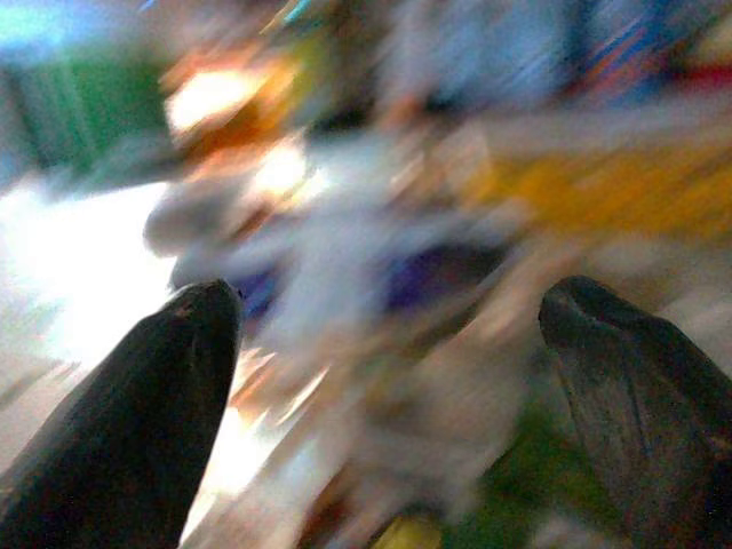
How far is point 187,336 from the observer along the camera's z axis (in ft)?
0.233

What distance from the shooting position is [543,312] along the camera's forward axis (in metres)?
0.101

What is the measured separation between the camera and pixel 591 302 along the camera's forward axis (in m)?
0.084

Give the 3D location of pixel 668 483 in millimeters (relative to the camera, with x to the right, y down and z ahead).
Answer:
(41, 29, 63)

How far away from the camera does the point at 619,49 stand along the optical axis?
0.994 ft

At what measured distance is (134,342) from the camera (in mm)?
67

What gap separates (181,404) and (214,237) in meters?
0.216

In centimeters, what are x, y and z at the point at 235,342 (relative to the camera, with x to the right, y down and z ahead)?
(-2.6, 1.4, 9.2)

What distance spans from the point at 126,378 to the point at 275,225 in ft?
0.600

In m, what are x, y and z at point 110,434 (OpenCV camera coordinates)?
(-0.031, 0.020, 0.056)

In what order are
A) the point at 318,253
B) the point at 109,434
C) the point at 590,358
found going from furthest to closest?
the point at 318,253 > the point at 590,358 > the point at 109,434

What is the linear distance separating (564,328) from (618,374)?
0.020 meters

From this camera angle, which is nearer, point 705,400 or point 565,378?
point 705,400

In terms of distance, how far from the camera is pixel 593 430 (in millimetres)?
81

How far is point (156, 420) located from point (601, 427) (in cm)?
7.0

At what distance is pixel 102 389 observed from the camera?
6.0 cm

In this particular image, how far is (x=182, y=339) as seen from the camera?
0.229 ft

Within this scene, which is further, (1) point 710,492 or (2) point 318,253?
(2) point 318,253

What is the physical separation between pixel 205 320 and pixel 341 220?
0.519 feet

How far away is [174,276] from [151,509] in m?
0.241

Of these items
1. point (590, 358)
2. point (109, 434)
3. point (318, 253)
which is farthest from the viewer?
point (318, 253)

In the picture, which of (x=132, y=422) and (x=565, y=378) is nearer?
(x=132, y=422)

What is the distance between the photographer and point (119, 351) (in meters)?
0.066
